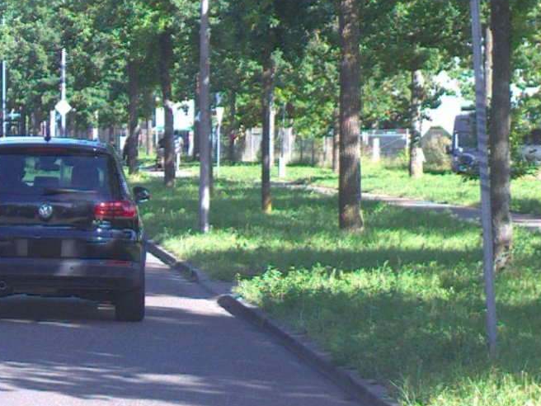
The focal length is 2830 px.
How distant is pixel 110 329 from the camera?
24.5 meters

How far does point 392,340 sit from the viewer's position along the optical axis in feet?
67.2

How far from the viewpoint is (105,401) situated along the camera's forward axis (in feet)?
58.2

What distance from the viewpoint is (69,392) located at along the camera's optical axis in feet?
60.0

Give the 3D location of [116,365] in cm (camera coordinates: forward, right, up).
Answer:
(2067, -112, -118)

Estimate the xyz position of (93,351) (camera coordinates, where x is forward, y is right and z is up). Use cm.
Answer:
(2178, -136, -114)

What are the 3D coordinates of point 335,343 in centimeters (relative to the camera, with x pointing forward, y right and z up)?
(2177, 50, -107)

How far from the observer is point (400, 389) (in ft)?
58.9

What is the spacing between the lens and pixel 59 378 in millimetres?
19203

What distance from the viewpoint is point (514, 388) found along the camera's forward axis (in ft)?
53.4

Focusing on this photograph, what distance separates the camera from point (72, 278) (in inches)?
958

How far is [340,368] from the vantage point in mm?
20694
